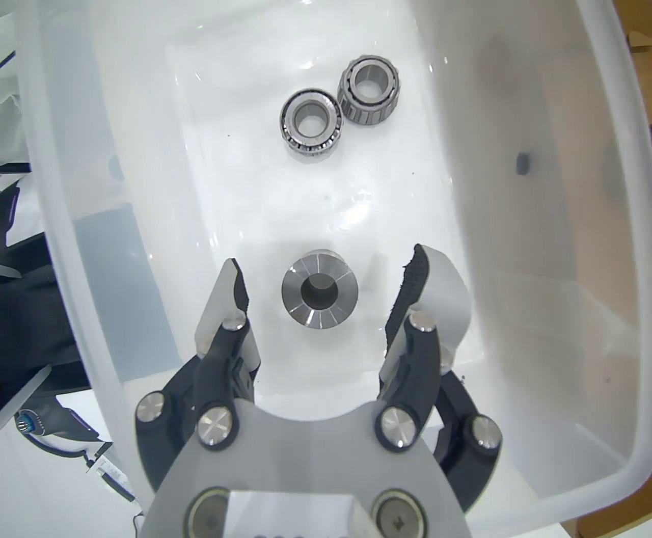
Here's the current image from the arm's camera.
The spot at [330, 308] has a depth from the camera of 115mm.
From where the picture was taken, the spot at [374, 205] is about 159mm away.
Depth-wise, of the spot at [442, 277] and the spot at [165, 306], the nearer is the spot at [442, 277].
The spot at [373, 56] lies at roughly 136mm from the camera.
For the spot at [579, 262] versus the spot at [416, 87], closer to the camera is the spot at [579, 262].
